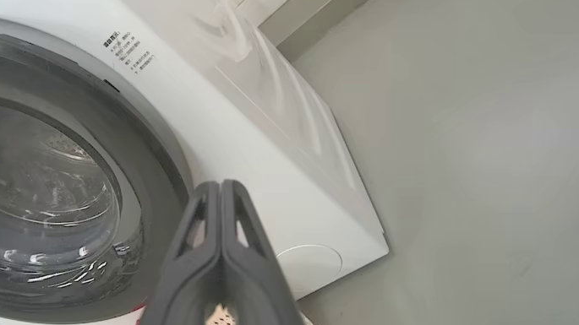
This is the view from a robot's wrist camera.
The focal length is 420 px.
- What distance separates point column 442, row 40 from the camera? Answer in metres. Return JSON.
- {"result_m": 0.853}
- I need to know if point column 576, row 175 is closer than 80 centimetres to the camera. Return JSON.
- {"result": true}
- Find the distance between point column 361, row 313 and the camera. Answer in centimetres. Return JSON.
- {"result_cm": 61.9}
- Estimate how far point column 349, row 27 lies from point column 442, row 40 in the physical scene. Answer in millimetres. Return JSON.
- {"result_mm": 327}
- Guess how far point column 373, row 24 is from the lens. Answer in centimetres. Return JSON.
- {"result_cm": 105.5}
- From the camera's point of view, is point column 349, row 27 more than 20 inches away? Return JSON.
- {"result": true}
